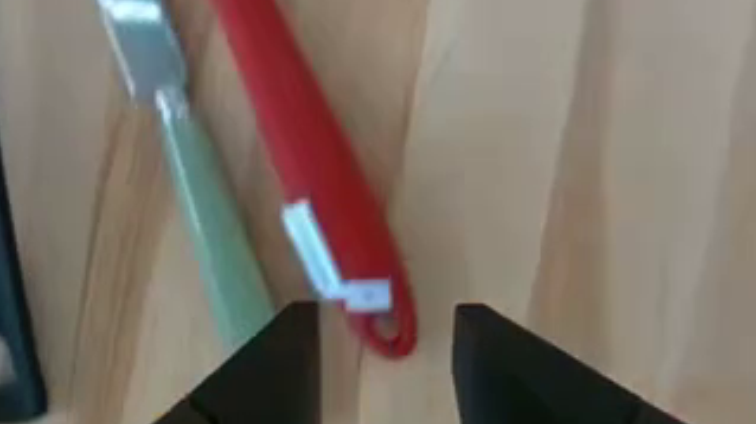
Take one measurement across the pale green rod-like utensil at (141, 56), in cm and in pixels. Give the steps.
Physical size: about 1.8 cm
Edges: (121, 64), (179, 44)
Apparent size = sqrt((179 - 121)^2 + (64 - 44)^2) = 61 px
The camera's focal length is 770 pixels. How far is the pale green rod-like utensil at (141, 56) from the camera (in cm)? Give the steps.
Distance = focal length * physical size / apparent size = 770 * 1.8 / 61 = 22.7 cm
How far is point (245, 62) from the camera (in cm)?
20.9
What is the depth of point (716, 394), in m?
0.225
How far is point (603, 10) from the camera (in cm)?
21.5
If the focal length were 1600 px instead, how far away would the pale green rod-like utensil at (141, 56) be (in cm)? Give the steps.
Distance = focal length * physical size / apparent size = 1600 * 1.8 / 61 = 47.2 cm
